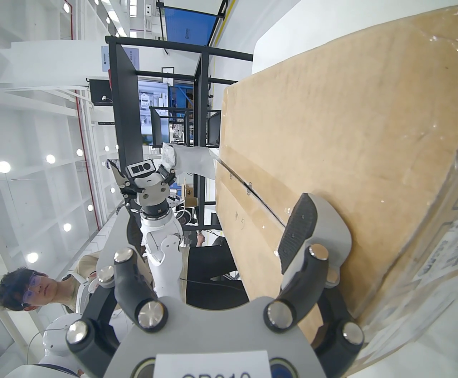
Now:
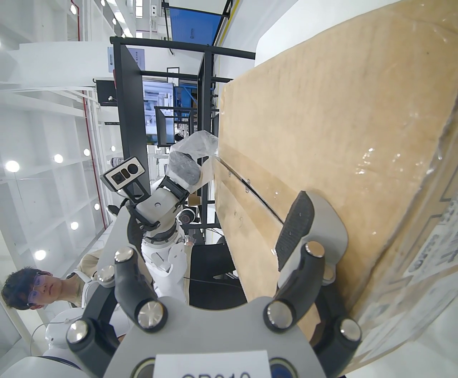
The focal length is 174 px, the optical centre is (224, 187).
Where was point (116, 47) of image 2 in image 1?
[112, 47]
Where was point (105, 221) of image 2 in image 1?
[99, 223]
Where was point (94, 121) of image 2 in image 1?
[87, 121]
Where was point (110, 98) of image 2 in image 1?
[104, 97]
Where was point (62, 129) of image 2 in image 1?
[54, 129]
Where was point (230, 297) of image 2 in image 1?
[229, 298]
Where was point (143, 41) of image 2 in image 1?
[138, 41]
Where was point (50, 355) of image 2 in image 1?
[47, 362]
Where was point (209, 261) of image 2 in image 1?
[206, 262]
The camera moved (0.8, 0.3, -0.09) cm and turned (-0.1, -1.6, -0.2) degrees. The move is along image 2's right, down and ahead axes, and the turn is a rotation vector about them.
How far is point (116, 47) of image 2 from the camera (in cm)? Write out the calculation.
Same point in image 1: (112, 47)
Lens distortion: too large to triangulate
Depth ≈ 57.0 cm
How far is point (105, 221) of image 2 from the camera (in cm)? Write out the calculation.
Same point in image 1: (99, 223)
Lens distortion: small
Without the rotation = (99, 223) rotated by (0.1, 1.6, 0.2) degrees = (106, 222)
Parallax in x = 106 − 105 = 1 px, too small to triangulate
Depth ≈ 531.3 cm
